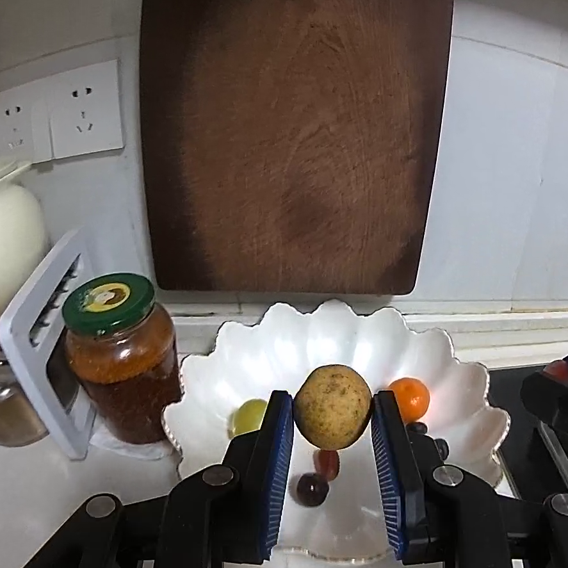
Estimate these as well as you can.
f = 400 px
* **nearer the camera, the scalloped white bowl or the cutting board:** The cutting board
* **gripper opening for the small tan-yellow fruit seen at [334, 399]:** 23 mm
